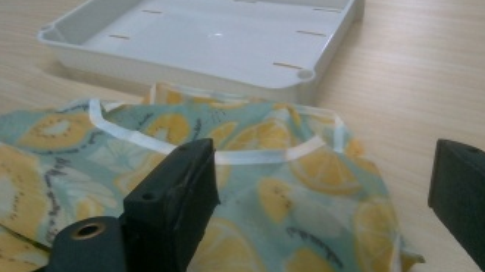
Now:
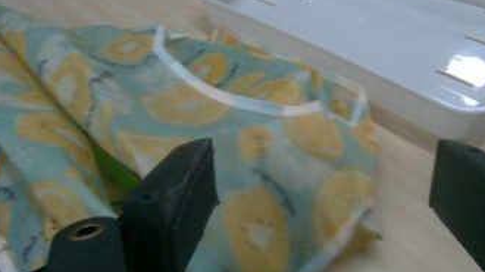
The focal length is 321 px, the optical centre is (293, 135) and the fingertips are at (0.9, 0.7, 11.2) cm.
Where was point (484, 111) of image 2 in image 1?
[296, 82]
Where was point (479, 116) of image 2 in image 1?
[296, 88]
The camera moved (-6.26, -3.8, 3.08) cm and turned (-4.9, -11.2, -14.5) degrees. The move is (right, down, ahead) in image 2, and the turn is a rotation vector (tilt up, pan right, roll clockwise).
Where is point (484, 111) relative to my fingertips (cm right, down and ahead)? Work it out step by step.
Same point in image 1: (296, 82)
Lens distortion: small
Without the rotation = (296, 82) rotated by (4.9, 11.2, 14.5) degrees = (377, 63)
Shift in x = 377 − 484 = -107 px
Pixels from centre = 377 − 293 = 84 px
Depth = (focal length × move right − pixels from centre × move ahead) ÷ shift = (321 × (-6.26) − 84 × 3.08) ÷ (-107) = (-2009.46 − 258.72) ÷ (-107) = -2268.18 ÷ (-107) = 21.2 cm
Right of the camera ≈ 12.8 cm
Down from the camera ≈ -1.6 cm
From the fingertips = (right, down, depth) − fingertips = (12.8, -1.6, 21.2) − (0.9, 0.7, 11.2) = (11.9, -2.3, 10.0) cm
If I closed now, would that point be between the fingertips? no
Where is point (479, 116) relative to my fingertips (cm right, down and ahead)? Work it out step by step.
Same point in image 1: (296, 88)
Lens distortion: small
Without the rotation = (296, 88) rotated by (4.9, 11.2, 14.5) degrees = (375, 69)
Shift in x = 375 − 479 = -104 px
Pixels from centre = 375 − 293 = 82 px
Depth = (focal length × move right − pixels from centre × move ahead) ÷ shift = (321 × (-6.26) − 82 × 3.08) ÷ (-104) = (-2009.46 − 252.56) ÷ (-104) = -2262.02 ÷ (-104) = 21.8 cm
Right of the camera ≈ 12.8 cm
Down from the camera ≈ -1.2 cm
From the fingertips = (right, down, depth) − fingertips = (12.8, -1.2, 21.8) − (0.9, 0.7, 11.2) = (11.9, -1.9, 10.6) cm
If I closed now, would that point be between the fingertips? no
